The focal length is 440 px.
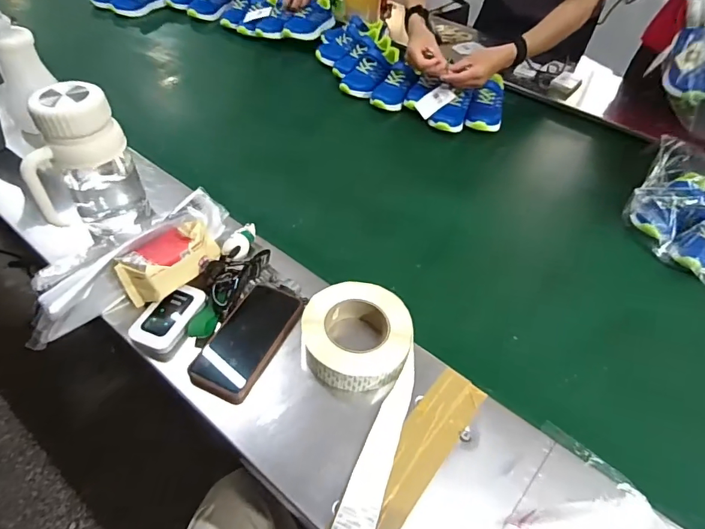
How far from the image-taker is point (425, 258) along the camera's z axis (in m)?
0.728

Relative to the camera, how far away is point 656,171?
2.686 ft

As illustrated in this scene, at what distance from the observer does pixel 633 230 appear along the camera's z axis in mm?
795

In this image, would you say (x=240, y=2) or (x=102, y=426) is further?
(x=240, y=2)

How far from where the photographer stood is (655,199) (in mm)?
782

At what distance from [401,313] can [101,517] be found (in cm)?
96.4

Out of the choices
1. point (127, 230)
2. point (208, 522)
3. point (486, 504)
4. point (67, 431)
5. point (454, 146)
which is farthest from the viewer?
point (67, 431)

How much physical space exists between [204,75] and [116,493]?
1055 millimetres

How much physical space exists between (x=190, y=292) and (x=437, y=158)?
1.796 feet

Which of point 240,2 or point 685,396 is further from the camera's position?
point 240,2

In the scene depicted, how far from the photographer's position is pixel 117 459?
1111mm

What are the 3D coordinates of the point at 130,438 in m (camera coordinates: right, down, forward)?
(-0.570, 0.446, 1.141)

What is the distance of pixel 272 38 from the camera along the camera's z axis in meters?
1.192

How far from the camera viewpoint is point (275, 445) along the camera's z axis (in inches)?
19.60

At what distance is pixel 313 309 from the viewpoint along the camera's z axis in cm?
56.3

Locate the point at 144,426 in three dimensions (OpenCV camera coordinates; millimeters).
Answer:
(-539, 419, 1153)

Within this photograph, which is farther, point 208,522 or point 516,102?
point 516,102

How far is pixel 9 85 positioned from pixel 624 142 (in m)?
1.292

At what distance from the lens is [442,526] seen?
1.483 ft

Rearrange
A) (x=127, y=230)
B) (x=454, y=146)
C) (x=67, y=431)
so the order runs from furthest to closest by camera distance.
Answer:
(x=67, y=431) → (x=454, y=146) → (x=127, y=230)

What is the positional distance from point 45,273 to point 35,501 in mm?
753

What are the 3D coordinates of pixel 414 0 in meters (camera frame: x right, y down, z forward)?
(0.137, -0.584, 0.984)

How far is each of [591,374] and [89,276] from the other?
75.8cm
